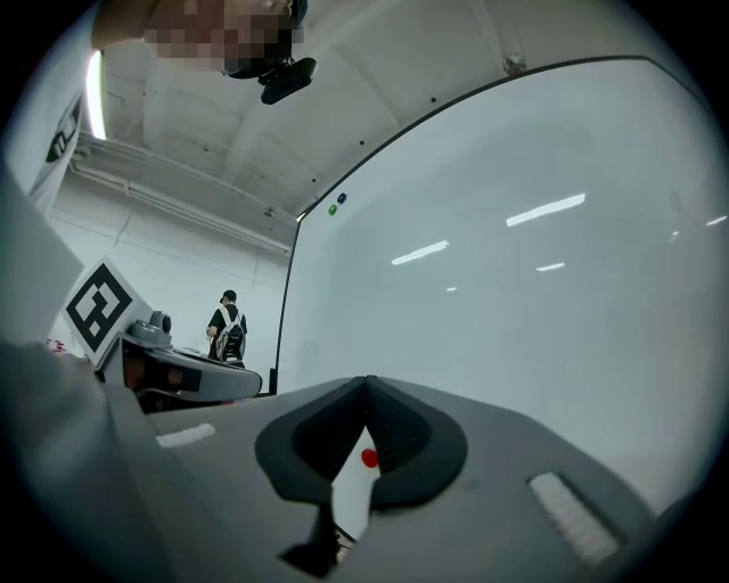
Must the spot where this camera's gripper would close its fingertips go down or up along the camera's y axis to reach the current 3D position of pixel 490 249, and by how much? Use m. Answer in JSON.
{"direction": "up", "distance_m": 0.095}

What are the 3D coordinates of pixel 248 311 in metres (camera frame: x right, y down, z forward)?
(-2.042, 0.398, 2.688)

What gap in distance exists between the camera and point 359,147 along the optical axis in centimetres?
201.1

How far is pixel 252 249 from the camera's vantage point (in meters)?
2.863

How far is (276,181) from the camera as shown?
97.28 inches

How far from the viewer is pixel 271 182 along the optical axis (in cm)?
247.9

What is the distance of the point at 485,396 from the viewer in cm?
12.9

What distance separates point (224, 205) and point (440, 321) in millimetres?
3498

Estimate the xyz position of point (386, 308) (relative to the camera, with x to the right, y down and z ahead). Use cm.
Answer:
(3.1, 2.7, 24.3)

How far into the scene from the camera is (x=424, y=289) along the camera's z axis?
20.7cm

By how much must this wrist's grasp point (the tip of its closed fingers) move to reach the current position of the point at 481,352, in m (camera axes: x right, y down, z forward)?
(0.121, 0.009, 0.038)

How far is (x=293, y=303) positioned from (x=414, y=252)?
0.396 metres

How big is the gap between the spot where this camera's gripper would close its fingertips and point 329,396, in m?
0.034

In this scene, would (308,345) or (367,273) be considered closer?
(367,273)

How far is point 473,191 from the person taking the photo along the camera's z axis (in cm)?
18.2

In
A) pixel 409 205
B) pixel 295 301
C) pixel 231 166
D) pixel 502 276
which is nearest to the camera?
pixel 502 276

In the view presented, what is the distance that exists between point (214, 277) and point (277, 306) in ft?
4.062

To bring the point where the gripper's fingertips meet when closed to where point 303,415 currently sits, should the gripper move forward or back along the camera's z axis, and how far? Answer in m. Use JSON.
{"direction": "back", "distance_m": 0.052}

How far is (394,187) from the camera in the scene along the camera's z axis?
290mm

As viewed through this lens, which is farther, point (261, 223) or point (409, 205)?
point (261, 223)

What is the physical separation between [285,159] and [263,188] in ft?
2.478

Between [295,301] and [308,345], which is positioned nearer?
[308,345]

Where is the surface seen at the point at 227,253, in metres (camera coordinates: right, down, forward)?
(-2.423, -0.627, 2.531)

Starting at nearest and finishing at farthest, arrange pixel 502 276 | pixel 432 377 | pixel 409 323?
pixel 502 276 < pixel 432 377 < pixel 409 323

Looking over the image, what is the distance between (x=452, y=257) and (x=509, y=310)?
8.5 cm

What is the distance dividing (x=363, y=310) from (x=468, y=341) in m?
0.161

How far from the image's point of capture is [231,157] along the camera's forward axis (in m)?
1.886
